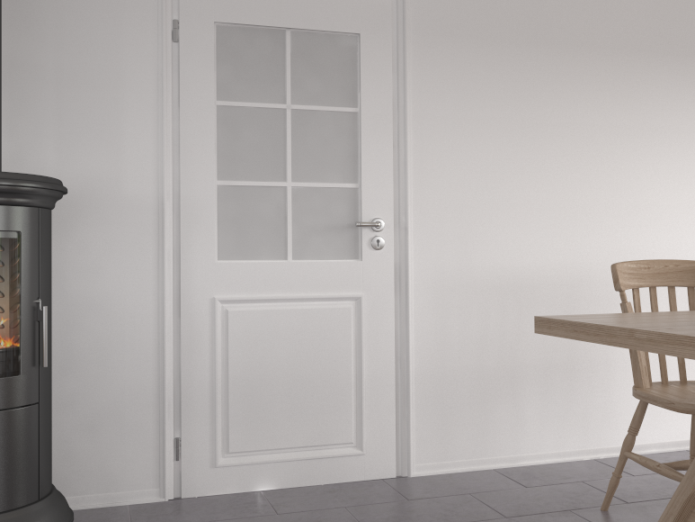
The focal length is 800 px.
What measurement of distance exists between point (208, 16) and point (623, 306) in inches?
75.6

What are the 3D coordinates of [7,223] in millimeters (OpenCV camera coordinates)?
(-1011, -111, 2389)

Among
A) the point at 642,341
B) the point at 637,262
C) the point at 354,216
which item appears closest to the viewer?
the point at 642,341

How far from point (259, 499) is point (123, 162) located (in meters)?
1.38

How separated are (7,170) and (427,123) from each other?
1.67 m

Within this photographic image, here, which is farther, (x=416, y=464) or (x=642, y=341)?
(x=416, y=464)

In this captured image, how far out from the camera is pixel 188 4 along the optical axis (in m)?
3.10

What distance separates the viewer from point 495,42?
11.4ft

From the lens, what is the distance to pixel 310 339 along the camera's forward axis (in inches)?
128

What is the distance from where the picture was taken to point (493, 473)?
3.39 m

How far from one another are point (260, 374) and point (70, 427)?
2.38 feet

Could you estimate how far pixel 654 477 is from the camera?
3.30 m

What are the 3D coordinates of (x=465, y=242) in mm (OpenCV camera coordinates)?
(509, -80, 3437)

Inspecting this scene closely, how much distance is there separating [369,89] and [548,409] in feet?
5.30

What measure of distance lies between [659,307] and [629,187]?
22.8 inches

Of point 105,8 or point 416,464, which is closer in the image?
point 105,8

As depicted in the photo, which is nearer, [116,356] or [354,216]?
[116,356]

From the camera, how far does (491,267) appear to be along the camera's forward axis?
3.47m

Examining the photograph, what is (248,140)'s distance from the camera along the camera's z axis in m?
3.19

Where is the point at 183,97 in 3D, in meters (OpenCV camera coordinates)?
(-0.64, -0.63, 3.10)

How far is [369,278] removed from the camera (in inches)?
131

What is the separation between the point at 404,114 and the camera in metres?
3.36

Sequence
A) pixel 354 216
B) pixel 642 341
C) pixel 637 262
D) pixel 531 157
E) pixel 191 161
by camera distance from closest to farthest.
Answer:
pixel 642 341 → pixel 637 262 → pixel 191 161 → pixel 354 216 → pixel 531 157
